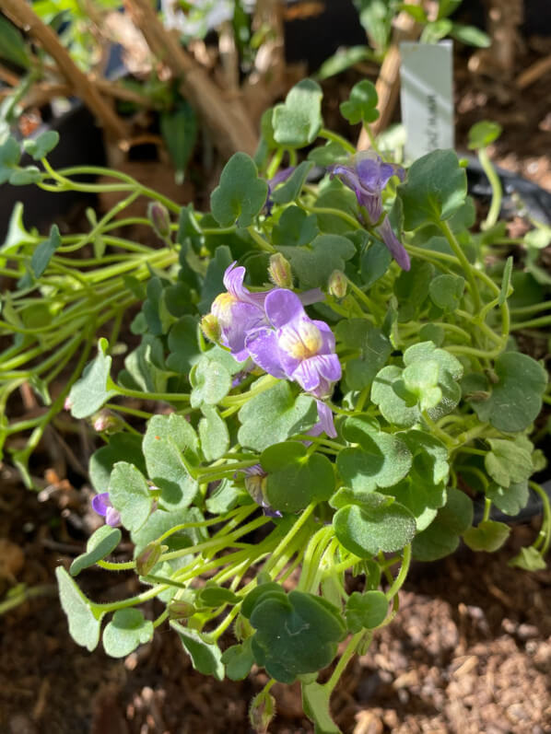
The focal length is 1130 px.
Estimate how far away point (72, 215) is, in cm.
45.1
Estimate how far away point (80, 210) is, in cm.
45.4
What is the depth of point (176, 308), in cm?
29.3
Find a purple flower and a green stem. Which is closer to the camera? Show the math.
Purple flower: pixel (371, 195), depth ≈ 26.0 cm
Green stem: pixel (495, 190), depth ≈ 34.0 cm
Comparison: 26.0 < 34.0
Closer to the camera: purple flower
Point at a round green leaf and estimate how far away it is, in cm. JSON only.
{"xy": [374, 527], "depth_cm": 23.2}
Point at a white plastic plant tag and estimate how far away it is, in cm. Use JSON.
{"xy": [427, 97], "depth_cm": 34.6}
